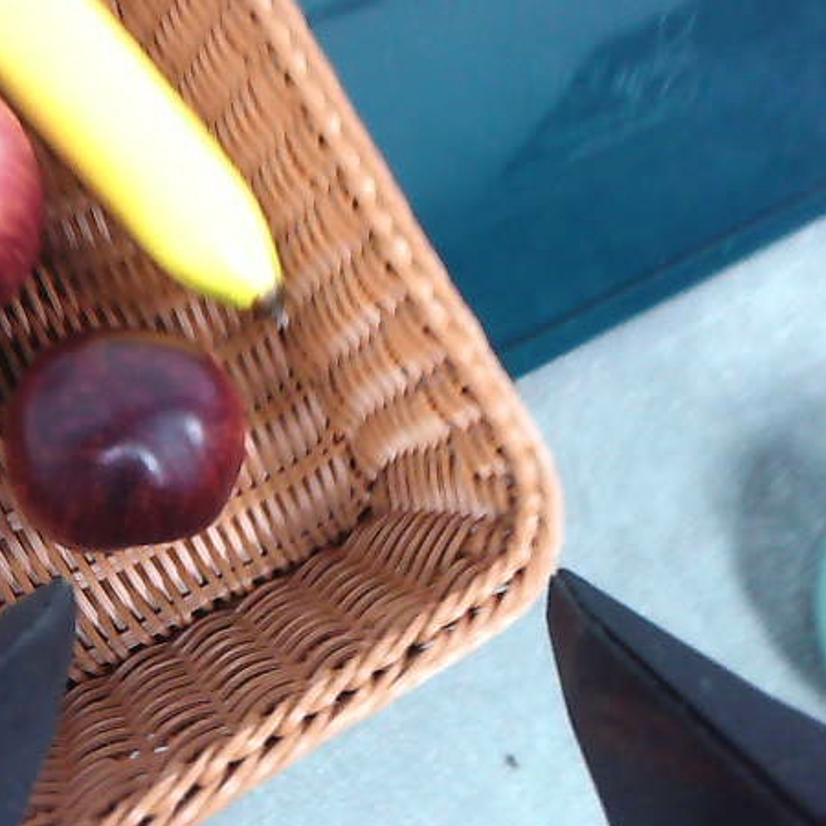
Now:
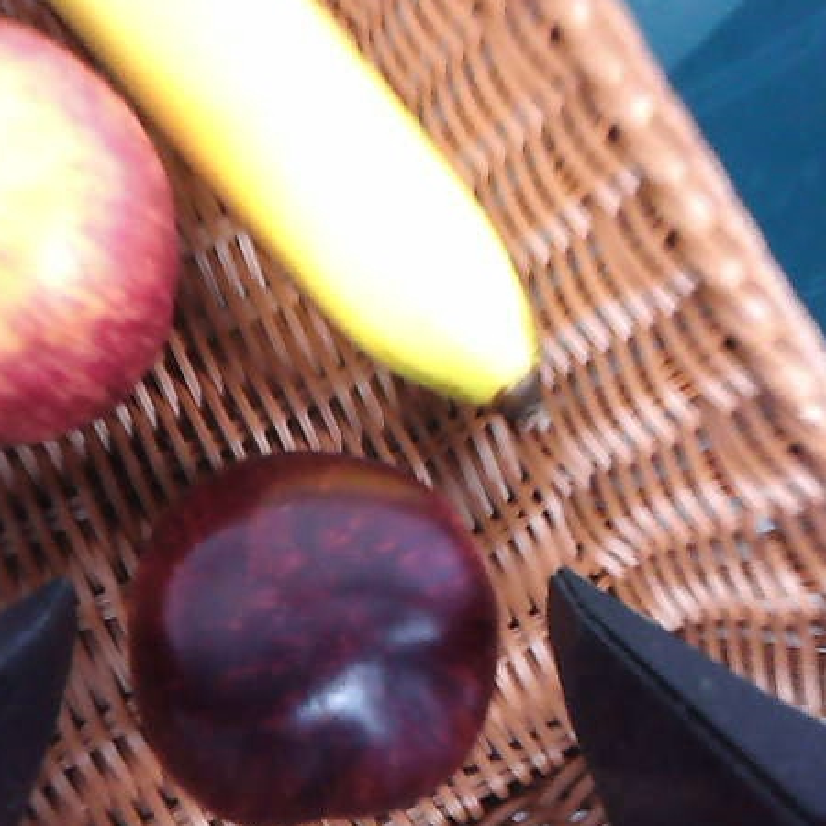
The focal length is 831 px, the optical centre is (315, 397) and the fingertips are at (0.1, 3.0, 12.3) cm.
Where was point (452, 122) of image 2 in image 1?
[234, 133]
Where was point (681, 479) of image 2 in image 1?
[375, 361]
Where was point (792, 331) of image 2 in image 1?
[422, 258]
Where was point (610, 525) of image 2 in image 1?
[342, 401]
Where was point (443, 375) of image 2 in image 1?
[221, 289]
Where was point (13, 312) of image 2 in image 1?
out of view
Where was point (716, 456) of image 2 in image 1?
[390, 342]
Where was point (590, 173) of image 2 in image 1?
[311, 165]
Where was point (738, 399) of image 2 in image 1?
[396, 301]
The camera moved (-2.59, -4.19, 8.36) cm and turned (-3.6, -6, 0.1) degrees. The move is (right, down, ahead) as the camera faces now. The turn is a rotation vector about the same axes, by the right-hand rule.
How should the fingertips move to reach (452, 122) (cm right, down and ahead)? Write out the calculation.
In image 1: (234, 133)
Lens distortion: small
Without the rotation = (234, 133) rotated by (3.6, 6, -0.1) degrees = (320, 76)
Parallax in x = 320 - 452 = -132 px
Pixels from centre = 320 - 315 = 5 px
Depth = (focal length * move right - pixels from centre * move ahead) / parallax = (831 * (-2.59) - 5 * 8.36) / (-132) = (-2152.29 - 41.8) / (-132) = -2194.09 / (-132) = 16.6 cm
Right of the camera = (x - centre x) * depth / focal length = (452 - 315) * 16.6 / 831 = 2.7 cm
Down from the camera = (y - centre y) * depth / focal length = (122 - 397) * 16.6 / 831 = -5.5 cm
From the fingertips = (right, down, depth) - fingertips = (2.7, -5.5, 16.6) - (0.1, 3.0, 12.3) = (2.6, -8.5, 4.3) cm
Between the fingers? no
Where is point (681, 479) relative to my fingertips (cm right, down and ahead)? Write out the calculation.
In image 1: (375, 361)
Lens distortion: small
Without the rotation = (375, 361) rotated by (3.6, 6, -0.1) degrees = (464, 307)
Parallax in x = 464 - 681 = -217 px
Pixels from centre = 464 - 315 = 149 px
Depth = (focal length * move right - pixels from centre * move ahead) / parallax = (831 * (-2.59) - 149 * 8.36) / (-217) = (-2152.29 - 1245.64) / (-217) = -3397.93 / (-217) = 15.7 cm
Right of the camera = (x - centre x) * depth / focal length = (681 - 315) * 15.7 / 831 = 6.9 cm
Down from the camera = (y - centre y) * depth / focal length = (479 - 397) * 15.7 / 831 = 1.5 cm
From the fingertips = (right, down, depth) - fingertips = (6.9, 1.5, 15.7) - (0.1, 3.0, 12.3) = (6.8, -1.5, 3.4) cm
Between the fingers? no
